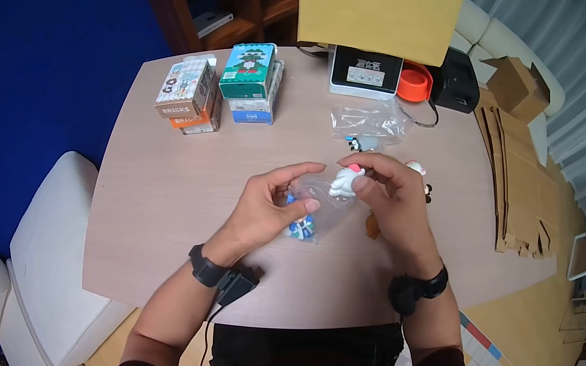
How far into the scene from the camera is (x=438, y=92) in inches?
18.88

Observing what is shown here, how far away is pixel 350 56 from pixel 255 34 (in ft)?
2.788

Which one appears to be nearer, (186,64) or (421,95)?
(186,64)

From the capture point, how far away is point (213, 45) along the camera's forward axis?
0.980 m

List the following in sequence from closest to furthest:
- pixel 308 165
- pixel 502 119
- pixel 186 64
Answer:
pixel 308 165
pixel 186 64
pixel 502 119

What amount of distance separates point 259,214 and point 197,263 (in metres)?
0.112

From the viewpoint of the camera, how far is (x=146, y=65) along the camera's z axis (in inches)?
21.64

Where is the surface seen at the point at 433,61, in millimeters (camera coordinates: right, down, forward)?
(277, -244, 374)

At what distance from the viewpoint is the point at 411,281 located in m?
0.275

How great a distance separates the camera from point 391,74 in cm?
45.0

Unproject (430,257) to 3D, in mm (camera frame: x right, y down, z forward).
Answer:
(166, 87, 247)

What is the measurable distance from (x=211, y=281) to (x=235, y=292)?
37mm

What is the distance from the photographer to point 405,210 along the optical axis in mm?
237

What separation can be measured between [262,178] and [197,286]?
0.172m

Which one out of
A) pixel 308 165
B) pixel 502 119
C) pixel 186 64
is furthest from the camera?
pixel 502 119

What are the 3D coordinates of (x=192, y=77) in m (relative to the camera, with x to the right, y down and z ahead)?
(-0.177, -0.191, 0.374)

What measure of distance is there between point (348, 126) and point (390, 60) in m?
0.176

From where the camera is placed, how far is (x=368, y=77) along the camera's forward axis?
1.530 ft

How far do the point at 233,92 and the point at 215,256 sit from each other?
26.7cm

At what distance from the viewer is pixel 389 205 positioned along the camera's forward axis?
242 mm

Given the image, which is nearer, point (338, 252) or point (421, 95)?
point (338, 252)

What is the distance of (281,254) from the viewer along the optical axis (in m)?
0.395
